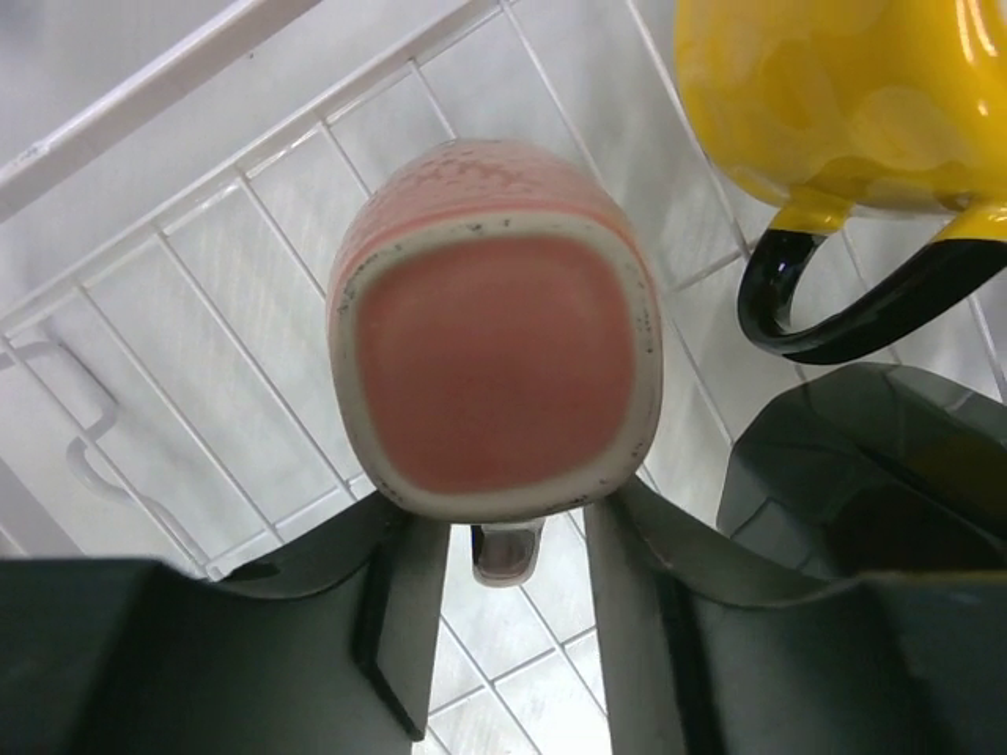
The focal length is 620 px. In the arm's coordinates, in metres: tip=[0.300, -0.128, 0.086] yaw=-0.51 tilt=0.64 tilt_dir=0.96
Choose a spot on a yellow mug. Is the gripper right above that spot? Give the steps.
Yellow mug: at (841, 109)
Spot straight below the gripper: (502, 387)
Gap right in the picture ≈ 0.050 m
Gap up in the picture ≈ 0.072 m
Picture right, in the arm's axes = (cos(yaw), sin(yaw)) = (cos(-0.51), sin(-0.51)) = (0.873, -0.488)
Picture up, in the arm's axes = (-sin(yaw), cos(yaw)) = (0.488, 0.873)
Move = gap right × picture right + gap up × picture up = 0.050 × (0.873, -0.488) + 0.072 × (0.488, 0.873) = (0.079, 0.038) m
Target = tip + move = (0.300, -0.128) + (0.079, 0.038) = (0.379, -0.090) m
Length of the move = √(0.079² + 0.038²) = 0.088 m
Lined up (within 0.02 m)? 0.088 ≥ 0.02, so no
